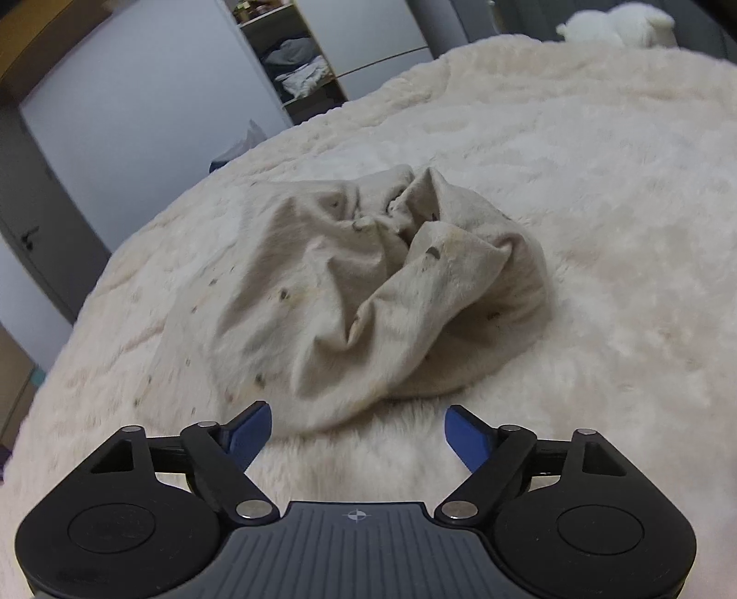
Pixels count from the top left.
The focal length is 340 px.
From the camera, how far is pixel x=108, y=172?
174.6 cm
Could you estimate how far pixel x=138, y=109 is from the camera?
152.9 cm
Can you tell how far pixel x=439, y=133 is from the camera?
54.1 cm
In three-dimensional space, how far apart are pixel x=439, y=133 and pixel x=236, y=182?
60.5 cm
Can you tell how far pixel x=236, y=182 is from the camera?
88.4 cm
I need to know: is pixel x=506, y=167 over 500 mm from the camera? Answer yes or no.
no
